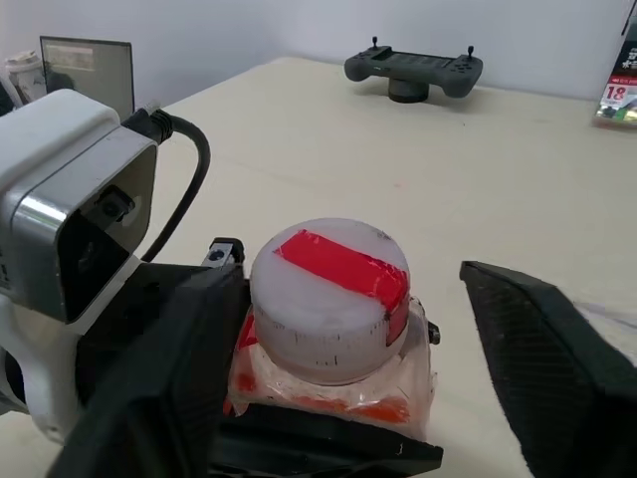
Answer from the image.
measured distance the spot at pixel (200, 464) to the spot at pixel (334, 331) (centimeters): 3.4
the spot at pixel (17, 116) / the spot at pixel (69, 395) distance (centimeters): 8.1
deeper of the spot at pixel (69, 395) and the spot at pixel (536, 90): spot at pixel (536, 90)
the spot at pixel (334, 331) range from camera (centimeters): 7.9
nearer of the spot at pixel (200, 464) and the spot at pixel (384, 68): spot at pixel (200, 464)
